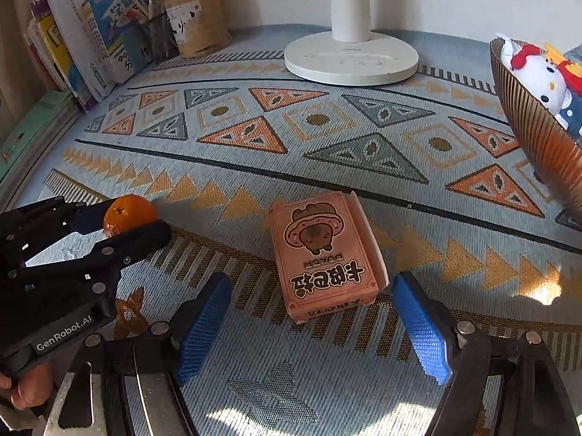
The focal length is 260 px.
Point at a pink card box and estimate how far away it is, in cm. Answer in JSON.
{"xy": [326, 258], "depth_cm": 11.2}
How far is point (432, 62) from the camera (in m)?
0.261
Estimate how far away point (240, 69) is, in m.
0.283
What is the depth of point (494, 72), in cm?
13.8
